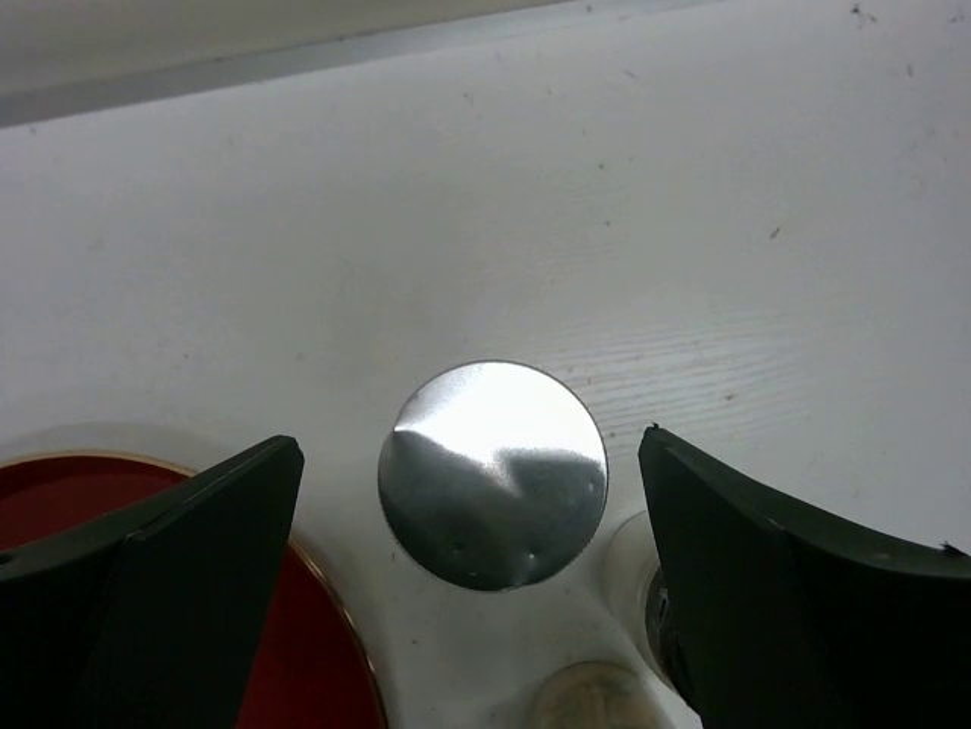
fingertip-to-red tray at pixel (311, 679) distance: 19 centimetres.
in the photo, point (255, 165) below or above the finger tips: Above.
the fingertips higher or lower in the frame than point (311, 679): Higher.
